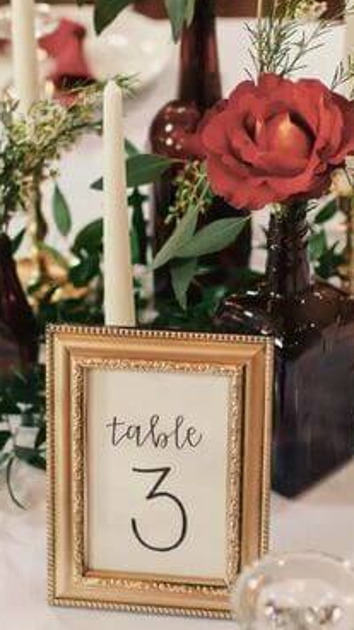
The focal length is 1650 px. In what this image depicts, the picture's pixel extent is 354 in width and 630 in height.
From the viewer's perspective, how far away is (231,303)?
4.16ft

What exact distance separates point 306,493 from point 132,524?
0.19 m

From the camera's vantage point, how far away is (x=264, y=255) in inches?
63.8

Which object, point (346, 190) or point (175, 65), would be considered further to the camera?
point (175, 65)

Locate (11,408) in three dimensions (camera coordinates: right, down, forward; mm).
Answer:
(-137, 77, 1364)

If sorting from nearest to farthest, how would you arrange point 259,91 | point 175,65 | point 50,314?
point 259,91, point 50,314, point 175,65

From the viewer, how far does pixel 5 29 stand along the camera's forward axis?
5.64 ft

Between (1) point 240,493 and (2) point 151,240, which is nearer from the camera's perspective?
(1) point 240,493

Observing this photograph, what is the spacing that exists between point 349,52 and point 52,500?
44 centimetres

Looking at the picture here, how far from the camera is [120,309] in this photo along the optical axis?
3.89ft

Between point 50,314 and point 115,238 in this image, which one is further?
point 50,314

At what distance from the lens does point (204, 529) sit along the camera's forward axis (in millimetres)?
1179

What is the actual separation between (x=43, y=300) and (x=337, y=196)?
0.29 meters

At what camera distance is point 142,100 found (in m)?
1.93

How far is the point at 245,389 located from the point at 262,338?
4cm

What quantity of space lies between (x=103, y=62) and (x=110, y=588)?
930 mm

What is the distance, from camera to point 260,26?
1.22 m

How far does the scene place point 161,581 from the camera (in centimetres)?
120

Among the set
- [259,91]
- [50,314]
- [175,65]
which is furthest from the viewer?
[175,65]

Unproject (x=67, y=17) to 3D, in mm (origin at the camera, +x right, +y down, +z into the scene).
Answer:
(-137, -371, 2049)

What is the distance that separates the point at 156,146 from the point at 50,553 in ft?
1.49

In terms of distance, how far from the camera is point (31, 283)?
1526 mm

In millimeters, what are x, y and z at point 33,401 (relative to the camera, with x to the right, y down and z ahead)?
(-120, 72, 1379)
